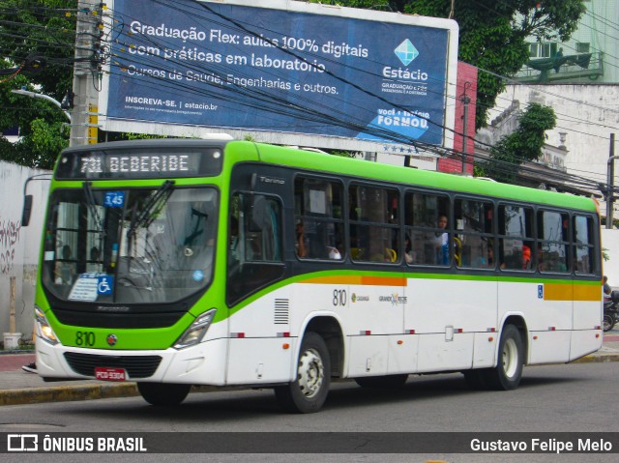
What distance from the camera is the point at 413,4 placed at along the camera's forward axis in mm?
41500

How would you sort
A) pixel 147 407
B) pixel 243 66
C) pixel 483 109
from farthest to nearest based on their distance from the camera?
pixel 483 109 → pixel 243 66 → pixel 147 407

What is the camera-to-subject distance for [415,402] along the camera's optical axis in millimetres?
14133

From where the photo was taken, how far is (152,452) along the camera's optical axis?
8.91 meters

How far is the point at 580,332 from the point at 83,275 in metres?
9.89

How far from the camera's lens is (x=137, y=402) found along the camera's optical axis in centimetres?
1340

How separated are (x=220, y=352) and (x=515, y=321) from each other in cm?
726

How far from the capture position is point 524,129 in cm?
4272

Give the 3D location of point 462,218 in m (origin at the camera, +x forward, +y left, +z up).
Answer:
(15.37, -2.16, 0.18)

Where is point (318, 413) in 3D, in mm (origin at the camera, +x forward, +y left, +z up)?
(12258, -103, -2045)

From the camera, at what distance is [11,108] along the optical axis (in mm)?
32438

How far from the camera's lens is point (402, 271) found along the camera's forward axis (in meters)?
13.9

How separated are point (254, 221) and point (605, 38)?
56.1 meters

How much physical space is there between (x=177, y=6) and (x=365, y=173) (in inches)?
553

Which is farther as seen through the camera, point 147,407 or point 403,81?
point 403,81

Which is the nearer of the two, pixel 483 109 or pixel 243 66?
pixel 243 66

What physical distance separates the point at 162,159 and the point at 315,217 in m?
2.03

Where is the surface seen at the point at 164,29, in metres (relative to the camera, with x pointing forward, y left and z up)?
(25.98, 3.45, 4.82)

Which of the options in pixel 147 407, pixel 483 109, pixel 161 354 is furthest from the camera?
pixel 483 109

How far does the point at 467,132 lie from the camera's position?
3881 centimetres

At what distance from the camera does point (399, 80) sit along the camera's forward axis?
28.7 m

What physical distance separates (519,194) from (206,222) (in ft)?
24.1

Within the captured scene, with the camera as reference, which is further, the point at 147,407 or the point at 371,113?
the point at 371,113
